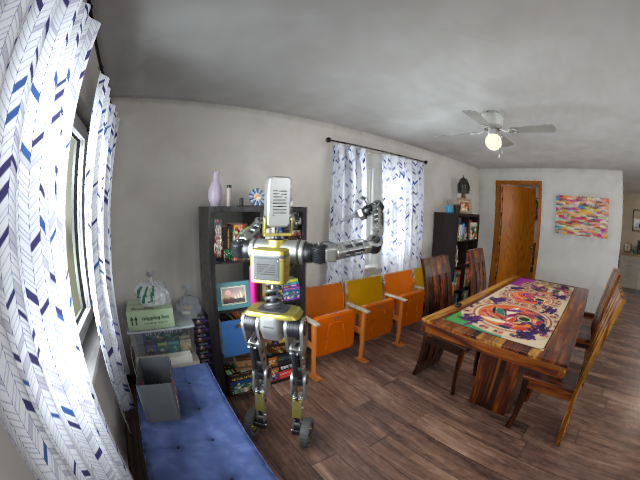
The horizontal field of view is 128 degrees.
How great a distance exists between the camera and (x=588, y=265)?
304.5 cm

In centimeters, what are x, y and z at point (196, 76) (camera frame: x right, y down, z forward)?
(-79.7, -105.5, 151.9)

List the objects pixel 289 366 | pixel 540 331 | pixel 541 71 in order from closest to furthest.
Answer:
pixel 541 71 < pixel 540 331 < pixel 289 366

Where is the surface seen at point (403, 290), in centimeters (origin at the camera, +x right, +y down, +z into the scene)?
(101.1, 61.1, 332.9)

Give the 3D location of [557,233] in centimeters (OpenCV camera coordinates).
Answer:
(383.3, -10.5, 350.4)

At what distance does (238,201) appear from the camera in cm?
229.4

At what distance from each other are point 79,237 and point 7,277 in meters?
1.366

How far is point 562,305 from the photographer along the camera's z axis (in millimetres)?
1756

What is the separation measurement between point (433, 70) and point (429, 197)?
2.562 metres

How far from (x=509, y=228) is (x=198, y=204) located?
4.986 meters

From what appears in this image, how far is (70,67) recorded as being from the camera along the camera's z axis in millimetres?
471

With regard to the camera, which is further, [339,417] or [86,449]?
[339,417]

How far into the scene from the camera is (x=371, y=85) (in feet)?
5.684

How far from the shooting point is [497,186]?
4.377 metres

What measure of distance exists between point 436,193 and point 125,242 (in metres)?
3.827

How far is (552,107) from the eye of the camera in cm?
147.2

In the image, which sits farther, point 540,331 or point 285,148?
point 285,148

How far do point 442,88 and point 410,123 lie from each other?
90.0cm

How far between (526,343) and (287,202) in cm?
155.6

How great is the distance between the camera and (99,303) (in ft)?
3.736

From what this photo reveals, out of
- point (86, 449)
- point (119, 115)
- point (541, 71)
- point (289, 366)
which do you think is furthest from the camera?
point (289, 366)

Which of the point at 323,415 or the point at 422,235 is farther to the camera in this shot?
the point at 422,235

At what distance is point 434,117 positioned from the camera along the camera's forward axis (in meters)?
2.260
